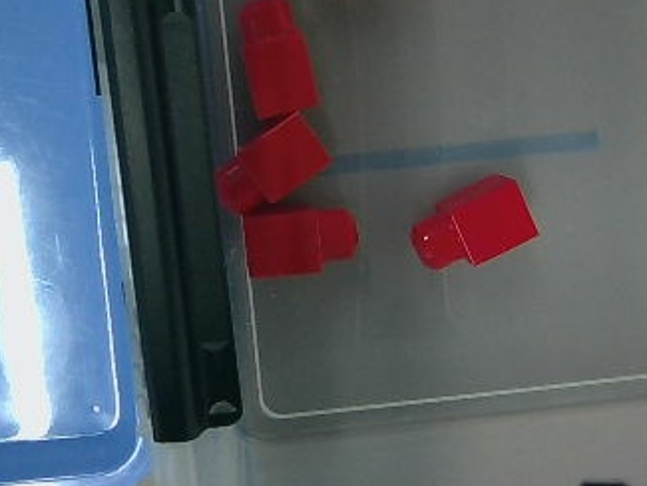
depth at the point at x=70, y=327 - 492 mm
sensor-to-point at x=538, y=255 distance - 518 mm
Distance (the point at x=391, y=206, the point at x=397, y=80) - 67 mm
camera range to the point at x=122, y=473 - 490 mm
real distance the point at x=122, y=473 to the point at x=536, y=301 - 241 mm
